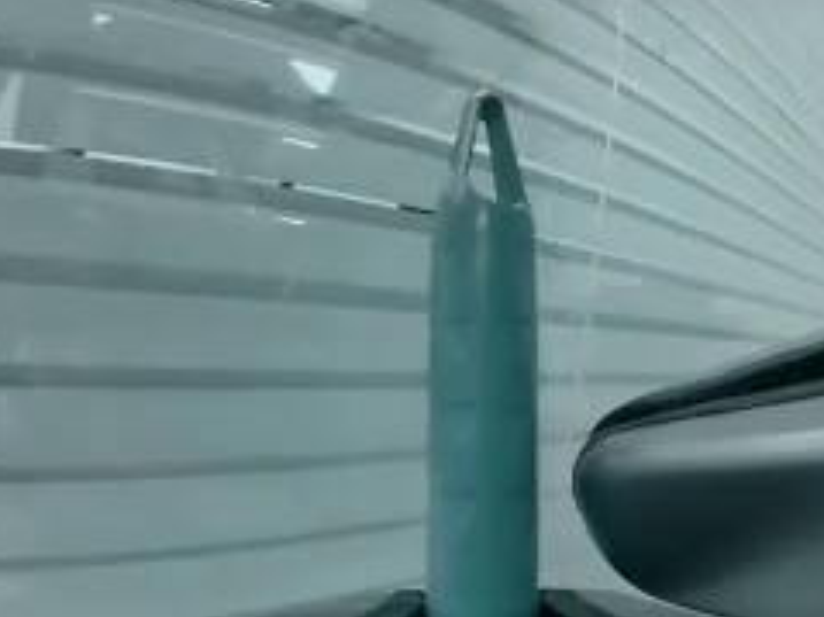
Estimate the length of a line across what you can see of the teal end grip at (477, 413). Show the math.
Physical span ≈ 2.1 cm
Endpoints: (429, 413), (536, 413)
Span in the image = 536 - 429 = 107 px
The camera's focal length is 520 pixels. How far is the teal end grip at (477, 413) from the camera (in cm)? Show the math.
Distance from the camera = focal length · physical span / span in the image = 520 · 2.1 / 107 = 10.2 cm
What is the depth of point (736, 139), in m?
0.27
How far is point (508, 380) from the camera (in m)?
0.10
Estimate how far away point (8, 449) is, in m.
0.10
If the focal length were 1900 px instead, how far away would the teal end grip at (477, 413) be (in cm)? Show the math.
Distance from the camera = focal length · physical span / span in the image = 1900 · 2.1 / 107 = 37.3 cm
